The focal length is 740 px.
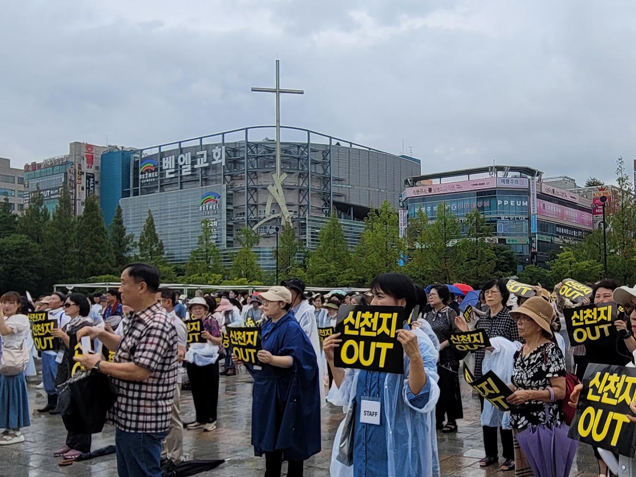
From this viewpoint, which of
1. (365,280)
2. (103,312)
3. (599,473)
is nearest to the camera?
(599,473)

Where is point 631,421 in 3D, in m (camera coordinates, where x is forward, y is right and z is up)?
(2.92, 1.22, -0.72)

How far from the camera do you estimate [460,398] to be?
10674mm

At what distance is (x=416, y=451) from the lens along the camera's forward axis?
3950 millimetres

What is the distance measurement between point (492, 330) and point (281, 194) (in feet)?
216

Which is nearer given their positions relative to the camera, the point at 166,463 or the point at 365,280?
the point at 166,463

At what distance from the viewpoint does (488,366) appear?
7784mm

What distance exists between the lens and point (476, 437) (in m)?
9.46

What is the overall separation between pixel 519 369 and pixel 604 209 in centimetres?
3293

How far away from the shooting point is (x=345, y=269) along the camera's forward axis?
54.1 metres

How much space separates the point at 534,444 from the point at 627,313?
141cm

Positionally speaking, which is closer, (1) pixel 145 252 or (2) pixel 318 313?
(2) pixel 318 313

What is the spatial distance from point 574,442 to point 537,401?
508mm

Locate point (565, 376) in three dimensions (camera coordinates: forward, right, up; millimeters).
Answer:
(4973, 1634, -927)

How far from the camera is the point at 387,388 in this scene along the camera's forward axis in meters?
3.99

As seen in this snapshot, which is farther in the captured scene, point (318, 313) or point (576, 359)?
point (318, 313)

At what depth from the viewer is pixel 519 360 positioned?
17.1ft

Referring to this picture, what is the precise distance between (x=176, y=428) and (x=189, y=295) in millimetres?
23739

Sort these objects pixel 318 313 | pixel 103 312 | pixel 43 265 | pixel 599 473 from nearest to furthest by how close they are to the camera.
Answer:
pixel 599 473 → pixel 103 312 → pixel 318 313 → pixel 43 265

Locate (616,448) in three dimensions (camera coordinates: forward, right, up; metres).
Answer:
(2.93, 1.17, -0.83)

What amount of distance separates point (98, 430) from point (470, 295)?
1111 cm

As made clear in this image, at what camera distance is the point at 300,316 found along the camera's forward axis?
802 centimetres

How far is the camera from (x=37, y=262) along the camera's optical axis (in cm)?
6120
